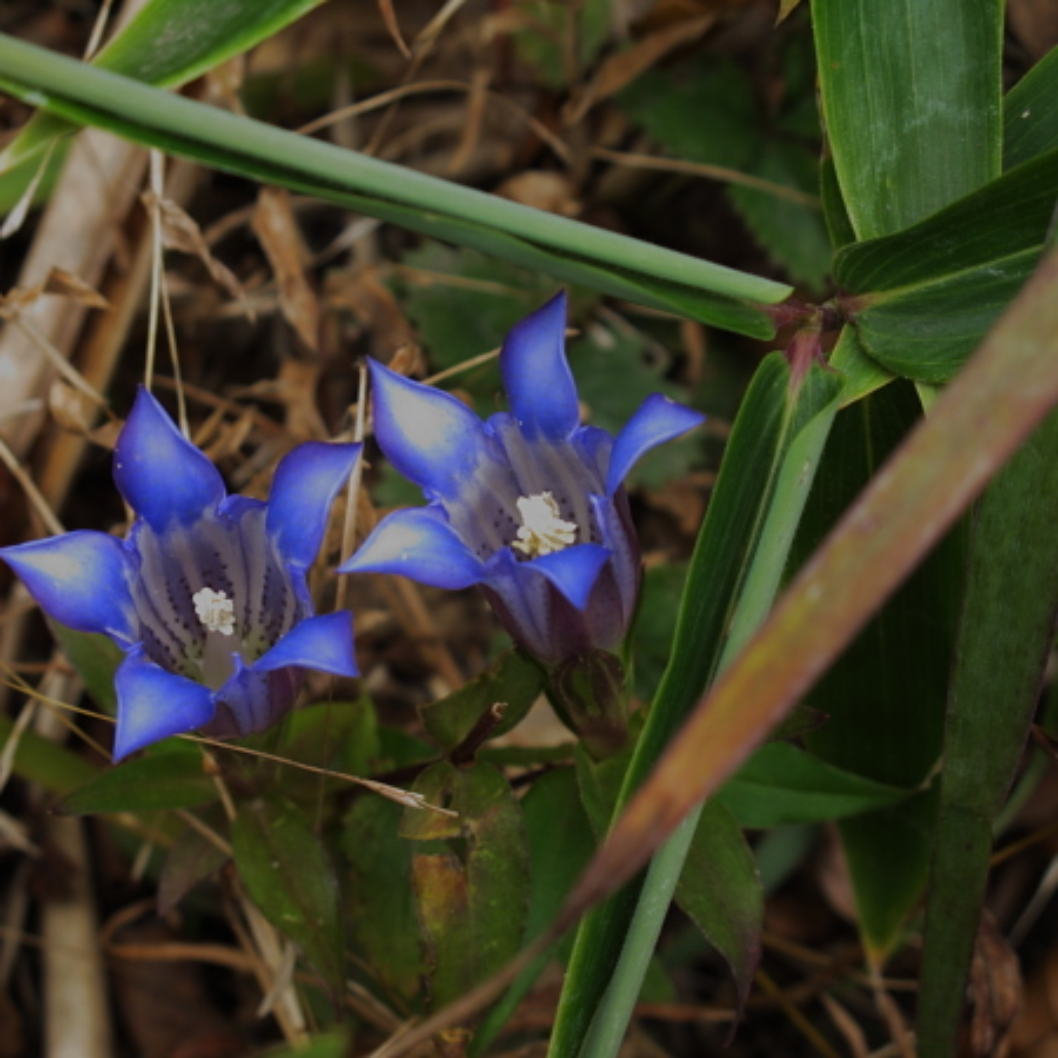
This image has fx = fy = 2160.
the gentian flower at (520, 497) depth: 0.283 m
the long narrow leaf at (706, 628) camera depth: 0.258 m
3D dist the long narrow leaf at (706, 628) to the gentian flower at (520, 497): 0.036 m
